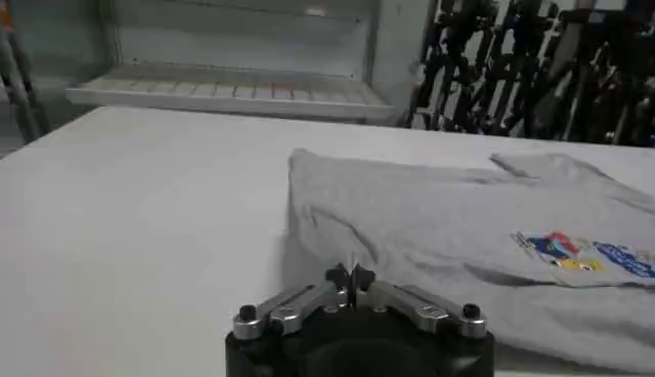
Of the shirt at (x=461, y=225) and the point at (x=583, y=131), nearest the camera position is the shirt at (x=461, y=225).
Ranking the point at (x=297, y=198) and the point at (x=85, y=67) by depth, the farther comes out as the point at (x=85, y=67).
In camera coordinates, the point at (x=66, y=197) has a depth of 371mm.
Of the point at (x=546, y=259) and the point at (x=33, y=147), the more distant from the viewpoint is the point at (x=33, y=147).
Relative to the camera, the point at (x=516, y=257) sits at a depth of 349mm.
